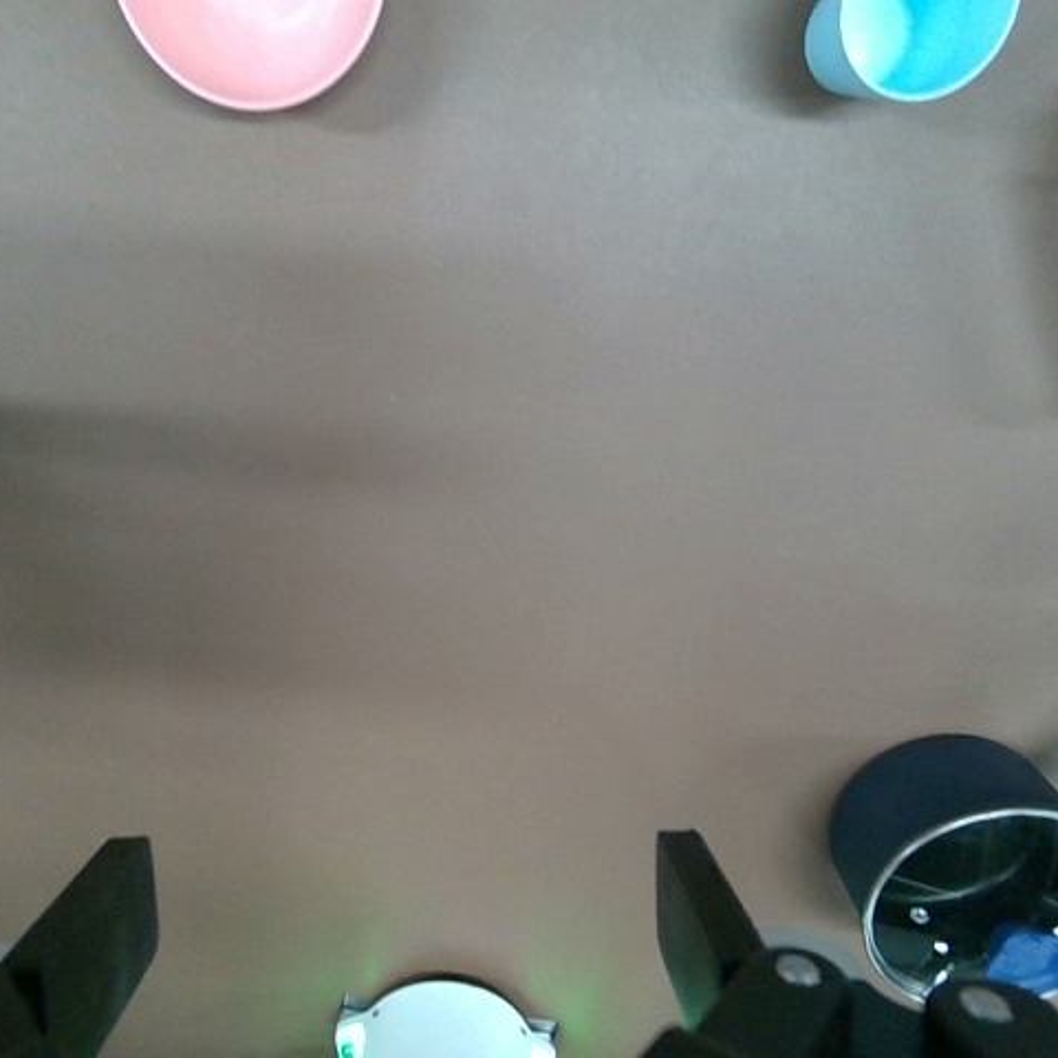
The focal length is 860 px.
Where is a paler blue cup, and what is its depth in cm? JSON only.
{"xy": [904, 45], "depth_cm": 44.5}
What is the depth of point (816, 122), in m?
0.464
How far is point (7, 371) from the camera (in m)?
0.531
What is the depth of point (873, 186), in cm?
47.5
